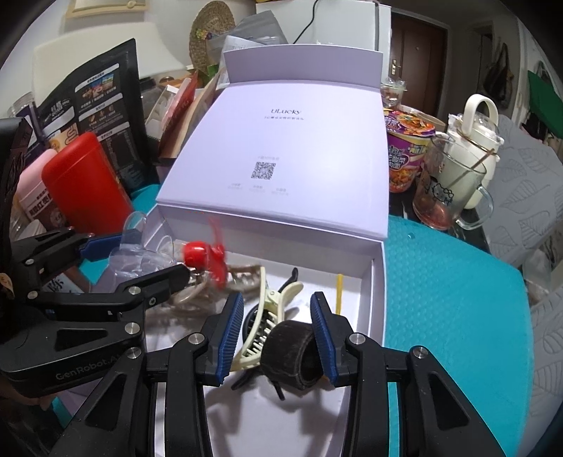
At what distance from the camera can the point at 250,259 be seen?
0.213 meters

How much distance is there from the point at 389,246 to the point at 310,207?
107 mm

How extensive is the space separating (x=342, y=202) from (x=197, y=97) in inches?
10.34

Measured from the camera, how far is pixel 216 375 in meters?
0.062

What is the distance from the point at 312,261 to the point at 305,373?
10.5 centimetres

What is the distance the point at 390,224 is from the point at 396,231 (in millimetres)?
11

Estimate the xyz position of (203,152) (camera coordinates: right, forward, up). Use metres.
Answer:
(-0.078, 0.212, 0.095)

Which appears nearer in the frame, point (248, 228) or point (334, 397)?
point (334, 397)

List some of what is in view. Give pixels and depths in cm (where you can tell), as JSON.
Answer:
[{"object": "blurred red fan-like toy", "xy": [208, 257], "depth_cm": 14.4}, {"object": "open white box", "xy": [377, 281], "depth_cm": 14.5}, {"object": "dark brown ring", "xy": [292, 352]}, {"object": "red canister", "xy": [84, 186]}, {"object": "noodle cup", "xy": [408, 155], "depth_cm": 23.8}, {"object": "thin yellow stick", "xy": [340, 292], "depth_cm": 18.2}]

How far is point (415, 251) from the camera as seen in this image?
0.201 metres

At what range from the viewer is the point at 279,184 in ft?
0.589

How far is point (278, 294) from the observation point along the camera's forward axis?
146 millimetres

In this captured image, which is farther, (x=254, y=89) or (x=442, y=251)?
(x=254, y=89)

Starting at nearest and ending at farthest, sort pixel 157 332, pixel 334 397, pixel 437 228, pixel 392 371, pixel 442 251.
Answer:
pixel 392 371 → pixel 334 397 → pixel 157 332 → pixel 442 251 → pixel 437 228

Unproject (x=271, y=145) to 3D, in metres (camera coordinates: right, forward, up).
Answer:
(-0.005, 0.197, 0.092)

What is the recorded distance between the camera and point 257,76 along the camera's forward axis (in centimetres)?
24.9

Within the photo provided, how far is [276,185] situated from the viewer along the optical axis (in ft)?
0.590

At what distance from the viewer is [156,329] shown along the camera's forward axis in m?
0.163
